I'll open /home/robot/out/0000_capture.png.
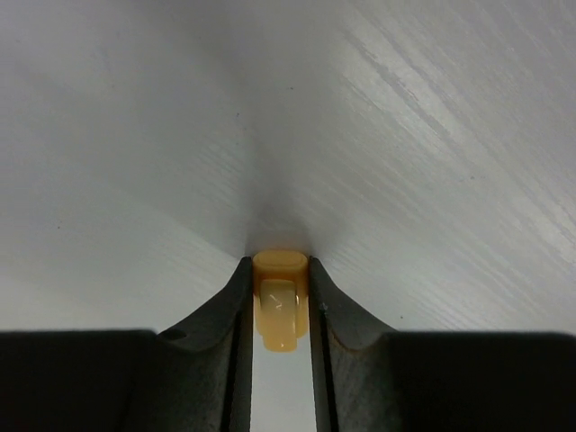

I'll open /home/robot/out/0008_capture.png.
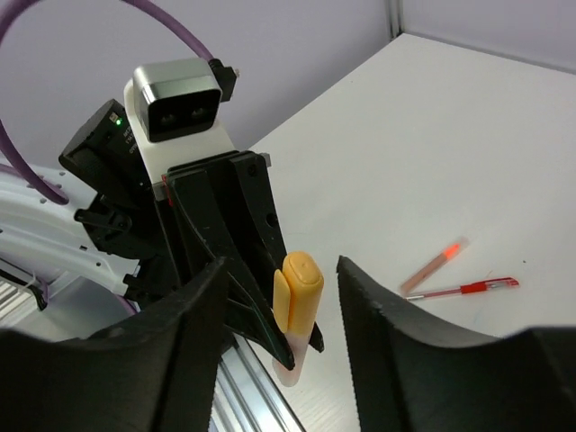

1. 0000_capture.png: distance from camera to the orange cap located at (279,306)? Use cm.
13.5
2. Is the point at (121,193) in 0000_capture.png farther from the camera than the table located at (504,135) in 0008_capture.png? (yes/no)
no
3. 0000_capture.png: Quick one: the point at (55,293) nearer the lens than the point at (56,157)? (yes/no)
no
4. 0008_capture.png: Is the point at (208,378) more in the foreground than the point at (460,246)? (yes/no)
yes
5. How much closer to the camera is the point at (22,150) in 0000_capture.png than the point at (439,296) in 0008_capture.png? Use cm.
32.8
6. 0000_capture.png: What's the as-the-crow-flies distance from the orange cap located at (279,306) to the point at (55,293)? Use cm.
10.7
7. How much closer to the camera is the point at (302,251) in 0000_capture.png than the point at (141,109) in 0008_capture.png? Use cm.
4.1
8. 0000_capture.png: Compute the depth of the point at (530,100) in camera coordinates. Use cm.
11.4
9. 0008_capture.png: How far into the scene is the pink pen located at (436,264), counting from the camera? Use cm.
47.7
